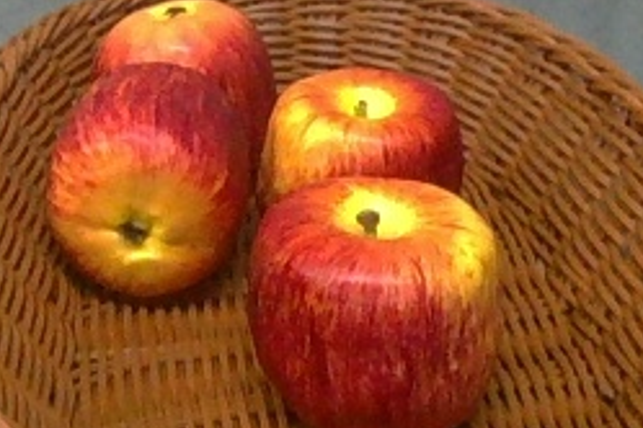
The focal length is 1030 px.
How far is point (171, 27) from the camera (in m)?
0.37
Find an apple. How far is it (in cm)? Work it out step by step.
Position in the image: (373, 269)
Endpoints: (249, 311), (499, 311)
Span in the image = 499 − 249 = 250 px
Real span ≈ 6.5 cm
Distance = focal length × real span / span in the image = 1030 × 6.5 / 250 = 26.8 cm
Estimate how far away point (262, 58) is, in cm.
38.5
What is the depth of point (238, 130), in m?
0.33
